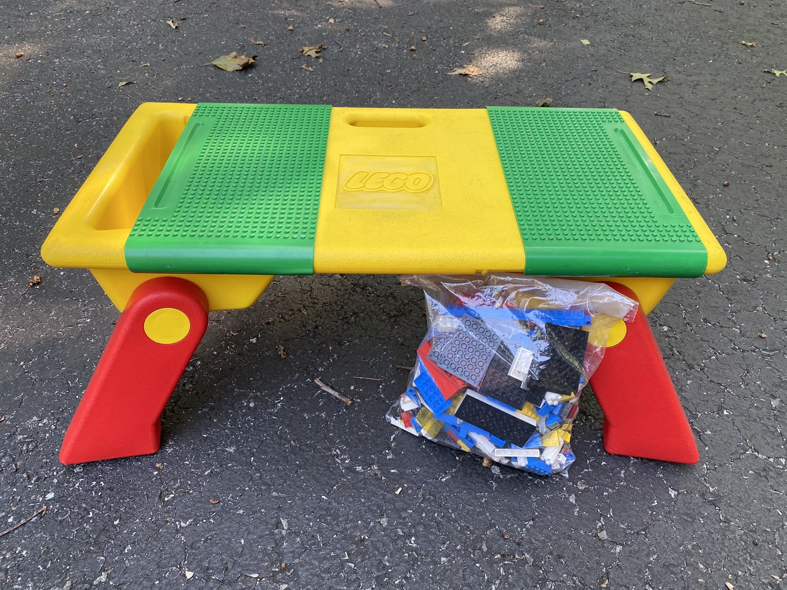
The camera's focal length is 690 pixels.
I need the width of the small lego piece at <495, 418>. 3 cm.
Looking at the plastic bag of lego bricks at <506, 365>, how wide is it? 26 cm.
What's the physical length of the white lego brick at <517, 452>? 5 cm.
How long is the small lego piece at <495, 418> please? 8 cm.
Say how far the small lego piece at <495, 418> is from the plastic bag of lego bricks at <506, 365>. 6 cm.
